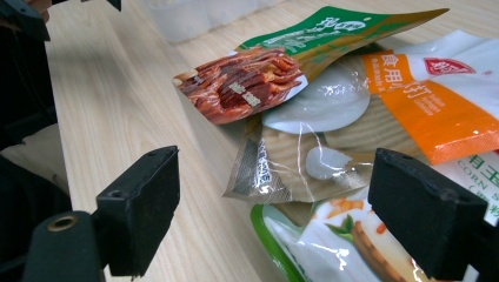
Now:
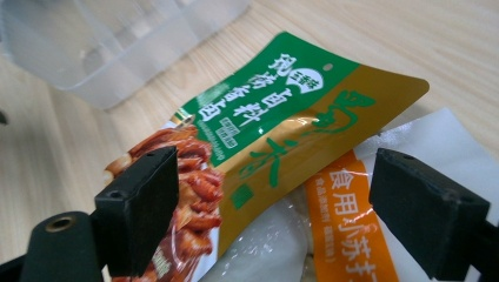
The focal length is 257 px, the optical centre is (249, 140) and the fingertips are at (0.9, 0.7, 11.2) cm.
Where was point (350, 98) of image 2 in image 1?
[390, 26]
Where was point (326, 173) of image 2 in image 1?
[379, 55]
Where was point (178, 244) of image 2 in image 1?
[267, 89]
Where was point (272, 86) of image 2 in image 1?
[322, 31]
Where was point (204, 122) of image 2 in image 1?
[270, 44]
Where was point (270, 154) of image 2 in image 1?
[331, 50]
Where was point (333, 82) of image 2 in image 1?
[373, 23]
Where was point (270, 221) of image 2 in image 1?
[338, 81]
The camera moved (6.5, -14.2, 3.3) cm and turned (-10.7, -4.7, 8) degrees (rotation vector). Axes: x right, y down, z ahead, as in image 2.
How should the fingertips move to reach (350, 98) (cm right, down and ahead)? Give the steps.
Same point in image 1: (390, 26)
Lens distortion: small
With the camera's turn undone = (390, 26) rotated by (10.7, 4.7, -8) degrees = (414, -70)
Parallax in y = -70 - 98 = -168 px
Pixels from centre = -70 - 140 = -210 px
Depth = (focal length * move down - pixels from centre * move ahead) / parallax = (257 * (-14.2) - (-210) * 3.3) / (-168) = (-3649.4 - (-693)) / (-168) = -2956.4 / (-168) = 17.6 cm
Right of the camera = (x - centre x) * depth / focal length = (350 - 249) * 17.6 / 257 = 6.9 cm
Down from the camera = (y - centre y) * depth / focal length = (98 - 140) * 17.6 / 257 = -2.9 cm
From the fingertips = (right, down, depth) - fingertips = (6.9, -2.9, 17.6) - (0.9, 0.7, 11.2) = (6.0, -3.6, 6.4) cm
Is that point where the fingertips would close? no
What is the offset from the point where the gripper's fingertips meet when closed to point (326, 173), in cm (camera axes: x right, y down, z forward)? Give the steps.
Same point in image 1: (379, 55)
Lens distortion: small
With the camera's turn undone = (379, 55) rotated by (10.7, 4.7, -8) degrees = (402, -30)
Parallax in y = -30 - 173 = -203 px
Pixels from centre = -30 - 140 = -170 px
Depth = (focal length * move down - pixels from centre * move ahead) / parallax = (257 * (-14.2) - (-170) * 3.3) / (-203) = (-3649.4 - (-561)) / (-203) = -3088.4 / (-203) = 15.2 cm
Right of the camera = (x - centre x) * depth / focal length = (326 - 249) * 15.2 / 257 = 4.6 cm
Down from the camera = (y - centre y) * depth / focal length = (173 - 140) * 15.2 / 257 = 2.0 cm
From the fingertips = (right, down, depth) - fingertips = (4.6, 2.0, 15.2) - (0.9, 0.7, 11.2) = (3.7, 1.3, 4.0) cm
Is that point where the fingertips would close? no
